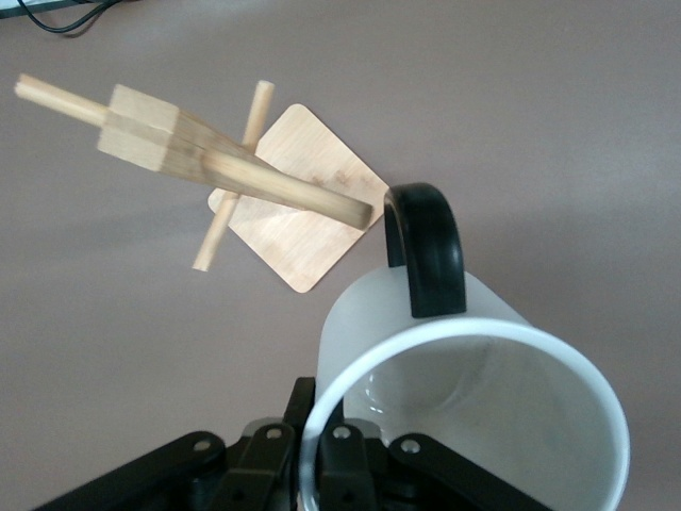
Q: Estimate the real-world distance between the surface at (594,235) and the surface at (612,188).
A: 5.5 cm.
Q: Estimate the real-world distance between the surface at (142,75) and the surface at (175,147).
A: 41.9 cm.
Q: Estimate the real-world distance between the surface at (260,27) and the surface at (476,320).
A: 47.7 cm.
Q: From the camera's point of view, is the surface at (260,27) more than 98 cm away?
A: No.
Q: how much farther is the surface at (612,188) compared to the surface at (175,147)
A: 30.8 cm.
